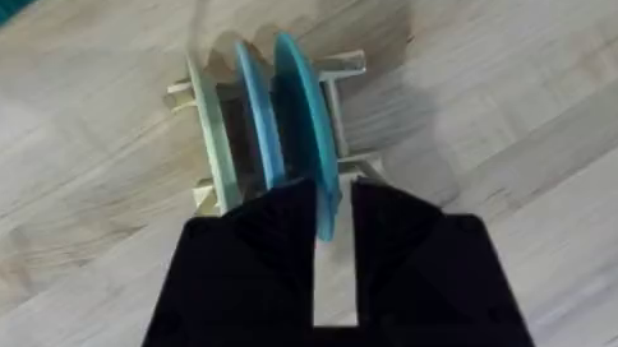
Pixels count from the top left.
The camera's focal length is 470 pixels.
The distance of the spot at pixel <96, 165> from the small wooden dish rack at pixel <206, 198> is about 78 mm.
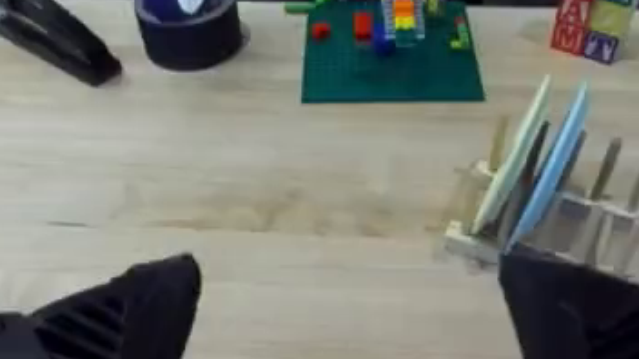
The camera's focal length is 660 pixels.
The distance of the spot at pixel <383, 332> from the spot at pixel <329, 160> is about 164 mm.
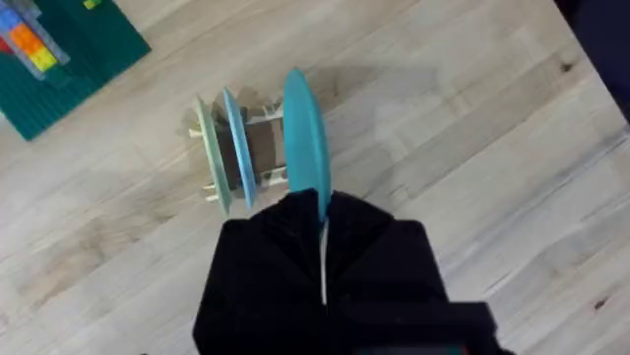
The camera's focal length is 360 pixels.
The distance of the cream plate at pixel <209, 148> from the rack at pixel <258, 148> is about 118 mm.
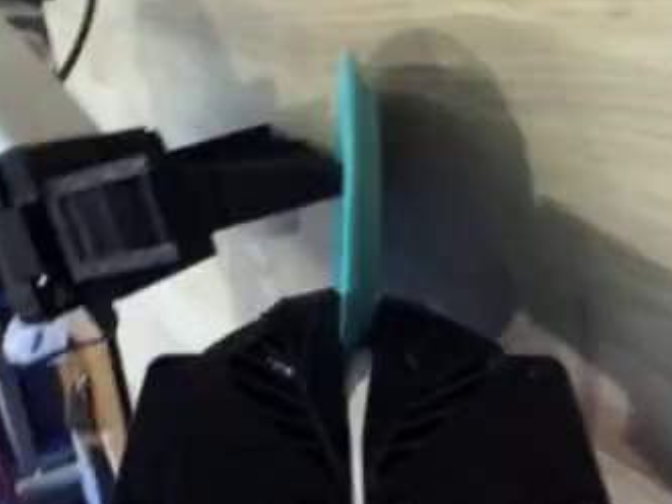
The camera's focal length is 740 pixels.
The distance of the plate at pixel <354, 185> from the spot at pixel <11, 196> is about 151 mm.
